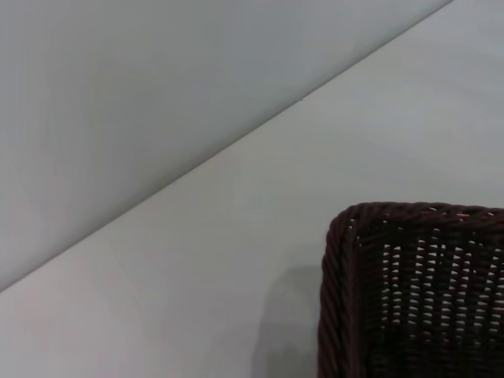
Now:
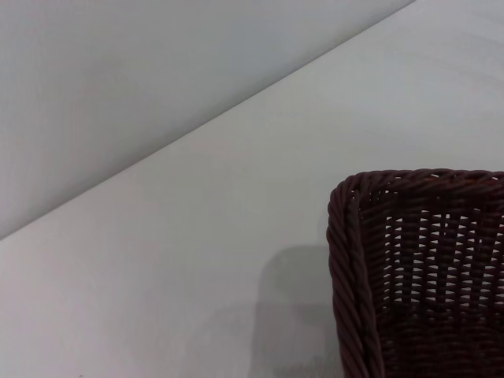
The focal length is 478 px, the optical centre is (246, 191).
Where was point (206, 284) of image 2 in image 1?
[219, 306]
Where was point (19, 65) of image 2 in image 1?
[43, 106]
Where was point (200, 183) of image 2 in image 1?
[211, 207]
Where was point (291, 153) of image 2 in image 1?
[298, 175]
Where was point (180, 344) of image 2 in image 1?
[196, 364]
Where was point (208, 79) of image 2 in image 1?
[217, 106]
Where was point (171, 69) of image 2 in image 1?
[183, 100]
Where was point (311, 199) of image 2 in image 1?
[317, 221]
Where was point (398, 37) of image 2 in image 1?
[400, 57]
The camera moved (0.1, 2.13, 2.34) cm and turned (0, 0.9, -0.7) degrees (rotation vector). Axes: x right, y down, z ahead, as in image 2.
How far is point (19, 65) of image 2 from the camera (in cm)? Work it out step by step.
Match in image 1: (43, 106)
Lens distortion: small
Without the rotation = (43, 106) rotated by (0, -0.9, 0.7) degrees = (35, 103)
Parallax in y = 103 - 65 = 38 px
Pixels from centre = 103 - 191 = -88 px
Depth = (focal length * move down - pixels from centre * move ahead) / parallax = (478 * 2.13 - (-88) * 2.34) / 38 = (1018.14 - (-205.92)) / 38 = 1224.06 / 38 = 32.2 cm
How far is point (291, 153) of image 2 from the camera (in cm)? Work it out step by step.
Match in image 1: (298, 175)
Lens distortion: small
Without the rotation = (298, 175) rotated by (0, -0.9, 0.7) degrees = (291, 176)
Parallax in y = 176 - 153 = 23 px
Pixels from centre = 176 - 191 = -15 px
Depth = (focal length * move down - pixels from centre * move ahead) / parallax = (478 * 2.13 - (-15) * 2.34) / 23 = (1018.14 - (-35.1)) / 23 = 1053.24 / 23 = 45.8 cm
